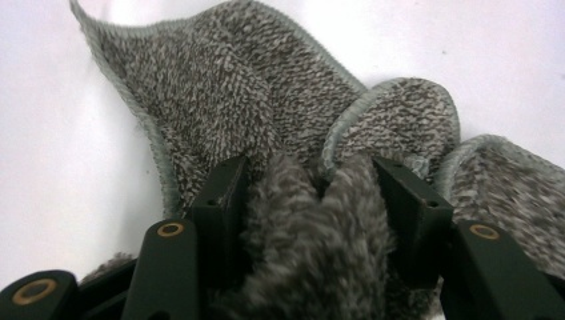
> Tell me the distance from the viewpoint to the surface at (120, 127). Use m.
Around 0.124 meters.
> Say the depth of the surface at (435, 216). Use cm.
Around 6.8 centimeters.
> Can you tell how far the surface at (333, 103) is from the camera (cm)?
Around 10.1 centimeters.
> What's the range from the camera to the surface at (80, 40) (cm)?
Around 12.6 centimeters.
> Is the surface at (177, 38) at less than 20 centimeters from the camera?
Yes.
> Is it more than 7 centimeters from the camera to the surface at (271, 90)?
Yes.
